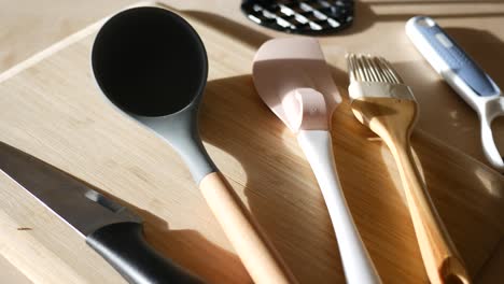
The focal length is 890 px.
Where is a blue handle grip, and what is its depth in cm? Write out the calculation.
Pixel: (457, 58)
Edge pixels: (417, 17), (493, 95)
Apparent size = sqrt((493 - 417)^2 + (95 - 17)^2) = 109 px
Physical size: about 8.5 cm
Depth = focal length * physical size / apparent size = 890 * 8.5 / 109 = 69.4 cm
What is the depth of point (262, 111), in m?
0.65
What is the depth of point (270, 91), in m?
0.65
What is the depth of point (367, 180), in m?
0.61
